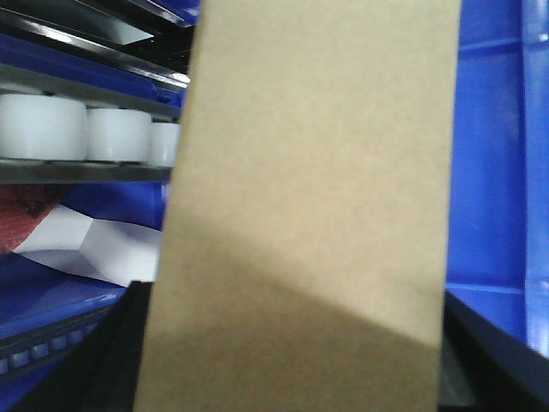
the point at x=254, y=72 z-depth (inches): 3
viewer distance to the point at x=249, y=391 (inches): 3
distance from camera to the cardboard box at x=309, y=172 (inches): 3
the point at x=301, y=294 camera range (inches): 3
